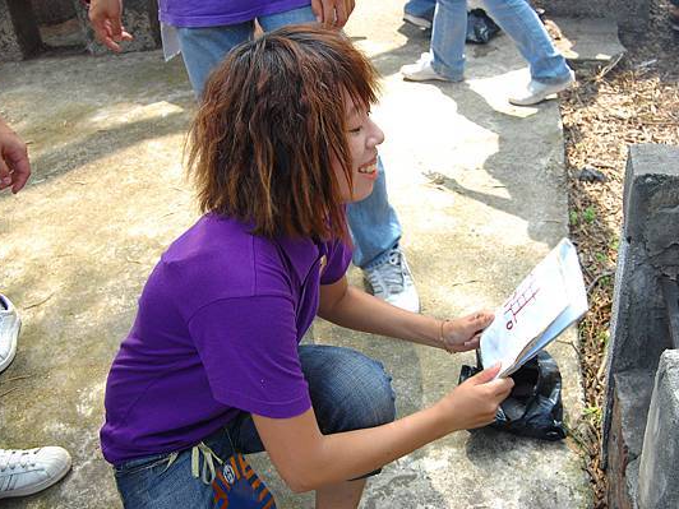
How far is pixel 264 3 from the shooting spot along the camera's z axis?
233cm

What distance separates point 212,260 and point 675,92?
341 cm

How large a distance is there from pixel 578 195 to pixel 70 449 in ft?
7.14

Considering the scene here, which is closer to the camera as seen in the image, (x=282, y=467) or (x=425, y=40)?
(x=282, y=467)

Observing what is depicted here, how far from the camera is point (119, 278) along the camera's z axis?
9.68 feet

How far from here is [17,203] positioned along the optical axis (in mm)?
3472

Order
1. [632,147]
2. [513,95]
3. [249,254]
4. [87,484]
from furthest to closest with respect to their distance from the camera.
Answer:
[513,95], [87,484], [632,147], [249,254]

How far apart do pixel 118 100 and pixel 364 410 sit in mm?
3091

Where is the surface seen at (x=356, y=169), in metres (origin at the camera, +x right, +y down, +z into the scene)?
(0.03, -0.15, 1.46)

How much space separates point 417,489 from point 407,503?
5cm

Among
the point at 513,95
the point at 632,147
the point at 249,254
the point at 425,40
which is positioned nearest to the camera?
the point at 249,254

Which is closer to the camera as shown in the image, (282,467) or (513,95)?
(282,467)

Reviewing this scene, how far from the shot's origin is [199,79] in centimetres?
254

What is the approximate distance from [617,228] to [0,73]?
11.9ft

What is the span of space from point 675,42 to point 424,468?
3483mm

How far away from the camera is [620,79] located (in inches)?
167

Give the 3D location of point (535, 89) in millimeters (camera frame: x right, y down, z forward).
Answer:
(934, -785, 3851)

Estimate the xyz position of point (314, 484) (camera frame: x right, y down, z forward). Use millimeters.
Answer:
(-46, 425, 1499)

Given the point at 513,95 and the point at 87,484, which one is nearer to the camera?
the point at 87,484

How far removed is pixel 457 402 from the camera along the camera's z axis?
1563mm

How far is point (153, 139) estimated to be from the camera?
387 cm

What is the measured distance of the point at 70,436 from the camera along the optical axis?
231cm

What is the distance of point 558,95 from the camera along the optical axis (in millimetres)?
4099
